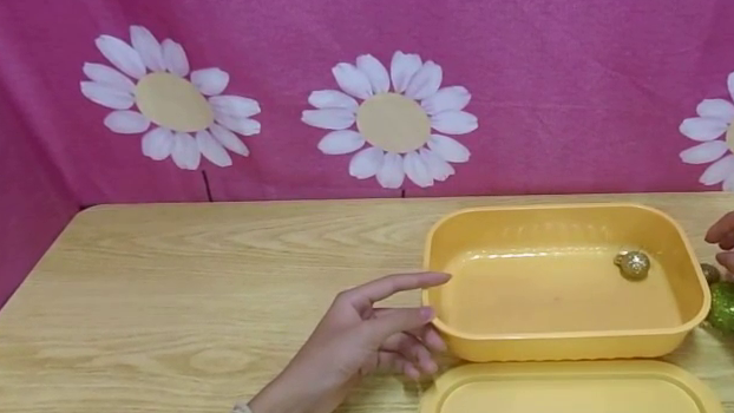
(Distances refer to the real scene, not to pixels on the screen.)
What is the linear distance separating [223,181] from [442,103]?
28.7 cm

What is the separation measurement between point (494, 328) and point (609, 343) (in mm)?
101

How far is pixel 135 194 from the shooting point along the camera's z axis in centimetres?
76.0

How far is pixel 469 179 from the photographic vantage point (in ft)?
2.211

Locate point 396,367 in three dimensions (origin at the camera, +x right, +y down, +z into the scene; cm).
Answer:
(2.7, 15.2, 52.2)

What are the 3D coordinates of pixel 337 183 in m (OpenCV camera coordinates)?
(-0.033, -0.030, 0.709)

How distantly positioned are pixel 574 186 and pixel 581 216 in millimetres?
91

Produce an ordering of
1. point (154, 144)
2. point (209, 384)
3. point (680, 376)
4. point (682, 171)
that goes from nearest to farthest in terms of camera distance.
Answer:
1. point (680, 376)
2. point (209, 384)
3. point (682, 171)
4. point (154, 144)

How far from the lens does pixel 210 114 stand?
0.654 meters

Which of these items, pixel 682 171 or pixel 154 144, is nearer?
pixel 682 171

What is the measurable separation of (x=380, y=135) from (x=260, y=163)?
0.143 meters

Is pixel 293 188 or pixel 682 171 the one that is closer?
pixel 682 171

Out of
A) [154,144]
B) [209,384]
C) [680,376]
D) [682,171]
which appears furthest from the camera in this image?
[154,144]

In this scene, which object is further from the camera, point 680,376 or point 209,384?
point 209,384

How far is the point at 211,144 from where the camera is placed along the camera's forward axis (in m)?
0.690

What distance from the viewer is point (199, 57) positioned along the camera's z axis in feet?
1.938

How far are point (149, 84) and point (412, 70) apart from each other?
26.9 cm

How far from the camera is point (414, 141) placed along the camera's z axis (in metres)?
0.648

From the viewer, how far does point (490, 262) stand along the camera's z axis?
604mm

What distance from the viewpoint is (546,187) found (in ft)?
2.198

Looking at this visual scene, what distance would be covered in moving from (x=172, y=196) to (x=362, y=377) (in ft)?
1.190

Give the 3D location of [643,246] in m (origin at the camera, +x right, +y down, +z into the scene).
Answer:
(0.280, 0.047, 0.569)

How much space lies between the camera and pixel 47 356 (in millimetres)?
609
